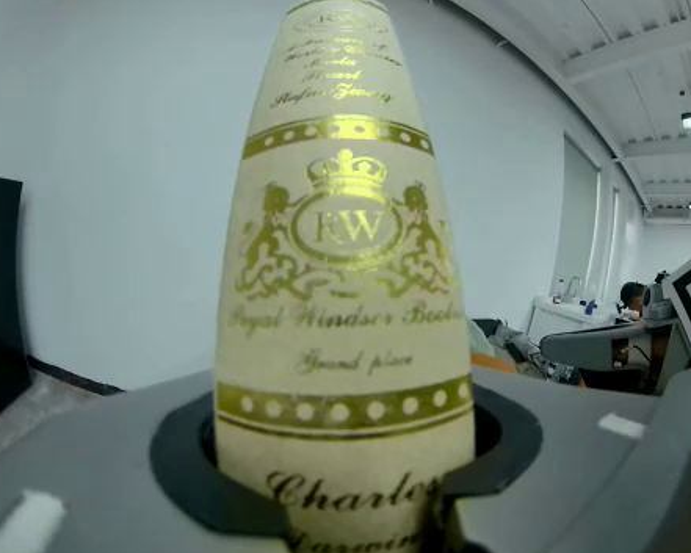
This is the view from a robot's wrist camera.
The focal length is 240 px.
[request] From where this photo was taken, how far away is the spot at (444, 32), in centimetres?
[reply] Around 95.6 cm.
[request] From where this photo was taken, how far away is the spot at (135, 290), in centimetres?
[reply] Around 84.4 cm.
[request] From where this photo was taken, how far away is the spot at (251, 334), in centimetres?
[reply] Around 5.7 cm.
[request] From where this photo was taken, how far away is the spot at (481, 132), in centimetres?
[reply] Around 115.3 cm.
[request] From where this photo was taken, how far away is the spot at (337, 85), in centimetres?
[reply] Around 6.4 cm.
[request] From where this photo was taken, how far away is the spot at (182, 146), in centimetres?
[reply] Around 78.1 cm.
